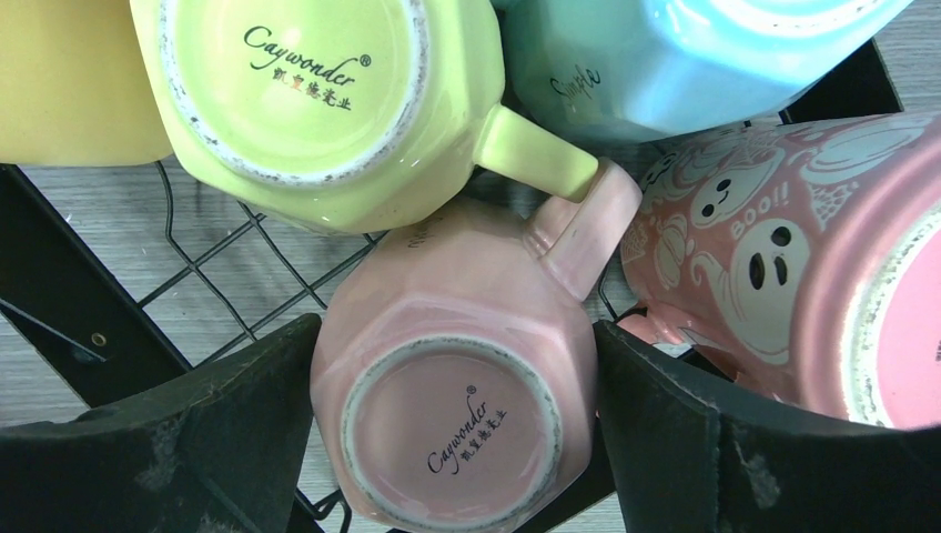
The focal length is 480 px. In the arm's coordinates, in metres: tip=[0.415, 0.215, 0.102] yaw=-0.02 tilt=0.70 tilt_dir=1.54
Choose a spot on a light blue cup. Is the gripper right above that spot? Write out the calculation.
Light blue cup: pixel (635, 71)
Where the gripper would land: (454, 330)
Gap right in the image ≈ 0.040 m
Gap up in the image ≈ 0.068 m
Image right, in the arm's axes = (cos(yaw), sin(yaw)) = (cos(-0.02), sin(-0.02)) = (1.000, -0.020)
Image up, in the arm's axes = (-sin(yaw), cos(yaw)) = (0.020, 1.000)
Move = gap right · image right + gap up · image up = 0.040 · (1.000, -0.020) + 0.068 · (0.020, 1.000) = (0.041, 0.067) m
New position = tip + move = (0.415, 0.215) + (0.041, 0.067) = (0.456, 0.282) m
Distance to move = √(0.041² + 0.067²) = 0.079 m
Lined up (within 0.02 m)? 0.079 ≥ 0.02, so no
